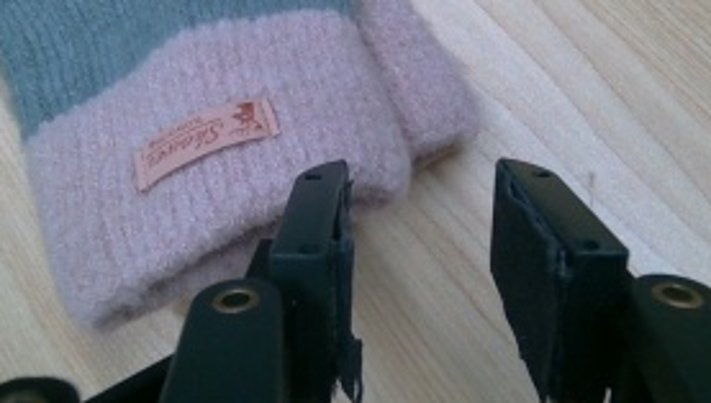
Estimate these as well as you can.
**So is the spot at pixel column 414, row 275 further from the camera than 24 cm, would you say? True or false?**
False.

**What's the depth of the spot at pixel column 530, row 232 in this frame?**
I'd say 8.2 cm.

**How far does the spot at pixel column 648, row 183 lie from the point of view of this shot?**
15.1 cm.

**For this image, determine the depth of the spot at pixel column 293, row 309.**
7.3 cm or so.

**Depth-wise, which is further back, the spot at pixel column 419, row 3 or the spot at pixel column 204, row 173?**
It would be the spot at pixel column 419, row 3.

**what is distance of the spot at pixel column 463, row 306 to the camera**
Approximately 14.6 cm.

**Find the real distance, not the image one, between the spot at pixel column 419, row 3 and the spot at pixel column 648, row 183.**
Best guess: 8.4 cm.

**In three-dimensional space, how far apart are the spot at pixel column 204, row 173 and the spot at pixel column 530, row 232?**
My estimate is 7.3 cm.

